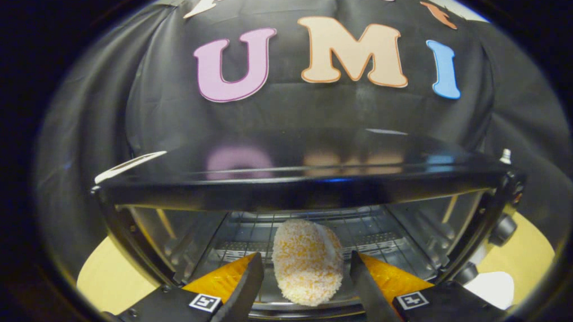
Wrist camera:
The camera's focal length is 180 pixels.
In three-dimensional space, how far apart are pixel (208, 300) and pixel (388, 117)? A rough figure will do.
0.62 meters

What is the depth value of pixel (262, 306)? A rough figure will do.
0.12 meters

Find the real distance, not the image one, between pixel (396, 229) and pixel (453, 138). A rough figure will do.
0.62 meters

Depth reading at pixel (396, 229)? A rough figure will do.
0.19 meters

